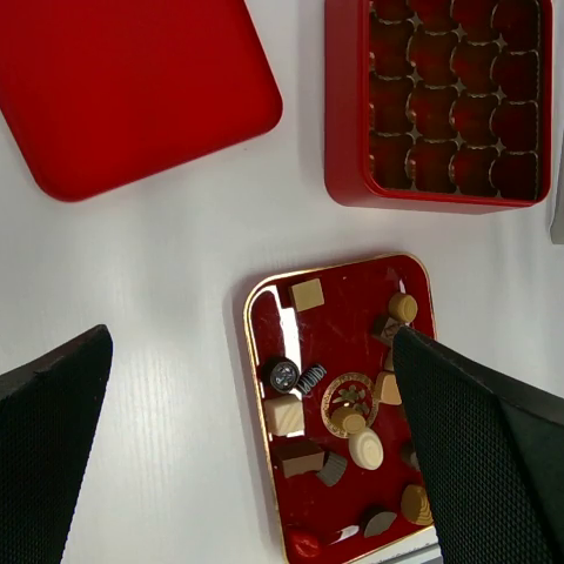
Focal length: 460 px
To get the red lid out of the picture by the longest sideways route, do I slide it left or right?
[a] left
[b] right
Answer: [b]
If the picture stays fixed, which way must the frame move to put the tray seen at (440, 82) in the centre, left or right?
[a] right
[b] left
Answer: [a]
